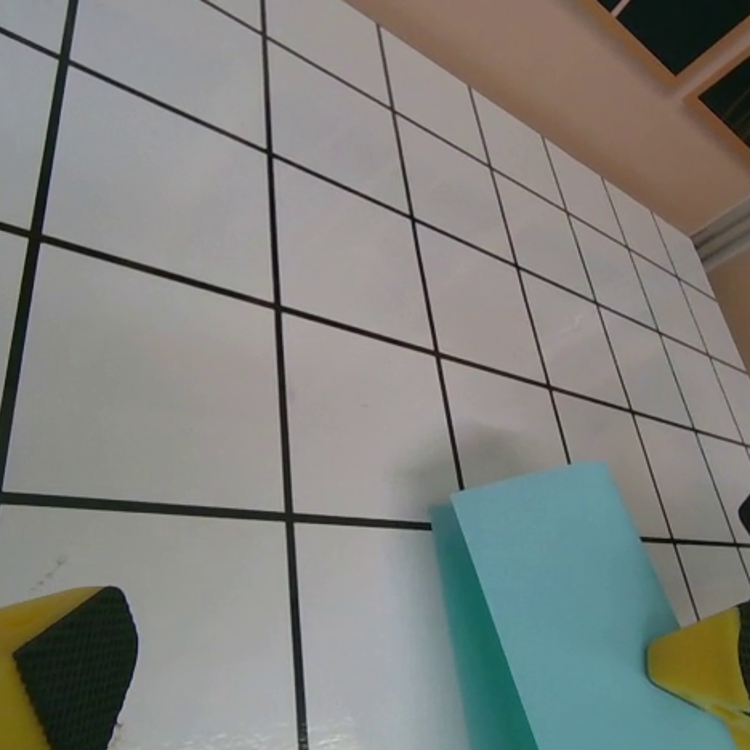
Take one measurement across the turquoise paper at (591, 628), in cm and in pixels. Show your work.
Real size ≈ 9.6 cm
Opposite edges: (455, 654), (671, 614)
Apparent size = √((671 - 455)² + (654 - 614)²) = 220 px
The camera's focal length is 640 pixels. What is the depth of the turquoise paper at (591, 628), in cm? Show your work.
Depth = focal length · real size / apparent size = 640 · 9.6 / 220 = 27.9 cm
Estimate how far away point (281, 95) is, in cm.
36.7
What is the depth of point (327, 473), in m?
0.272
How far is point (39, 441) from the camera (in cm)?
20.2
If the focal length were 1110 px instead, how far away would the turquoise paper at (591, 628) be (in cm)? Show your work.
Depth = focal length · real size / apparent size = 1110 · 9.6 / 220 = 48.4 cm
